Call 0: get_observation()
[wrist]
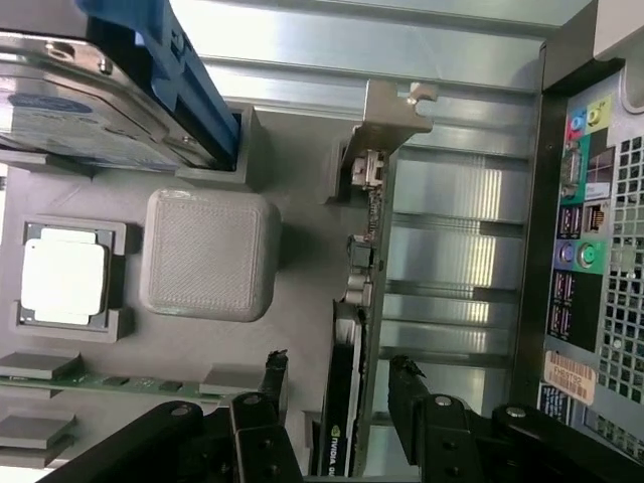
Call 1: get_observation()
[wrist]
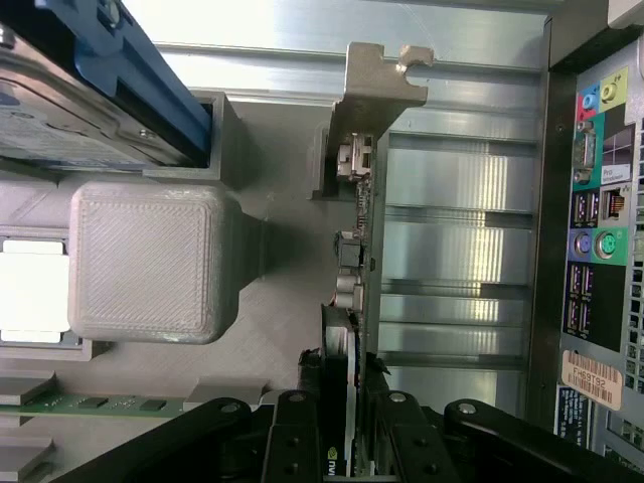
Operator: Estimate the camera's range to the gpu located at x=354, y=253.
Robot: About 144 millimetres
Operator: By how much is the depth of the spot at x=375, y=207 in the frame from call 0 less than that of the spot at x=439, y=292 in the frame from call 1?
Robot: 58 millimetres
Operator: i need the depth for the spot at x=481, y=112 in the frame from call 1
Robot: About 217 millimetres
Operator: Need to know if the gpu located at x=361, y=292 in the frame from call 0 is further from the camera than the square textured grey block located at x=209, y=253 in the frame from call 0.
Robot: Yep
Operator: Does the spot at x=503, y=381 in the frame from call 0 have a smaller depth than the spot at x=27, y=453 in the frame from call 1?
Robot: Nope
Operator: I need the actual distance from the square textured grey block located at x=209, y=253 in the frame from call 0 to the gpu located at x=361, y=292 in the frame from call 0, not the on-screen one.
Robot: About 84 millimetres
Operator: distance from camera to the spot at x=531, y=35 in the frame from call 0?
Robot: About 236 millimetres
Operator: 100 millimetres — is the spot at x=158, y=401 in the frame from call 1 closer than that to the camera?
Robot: Nope
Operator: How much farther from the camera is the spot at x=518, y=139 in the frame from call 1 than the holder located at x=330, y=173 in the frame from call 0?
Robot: 29 millimetres
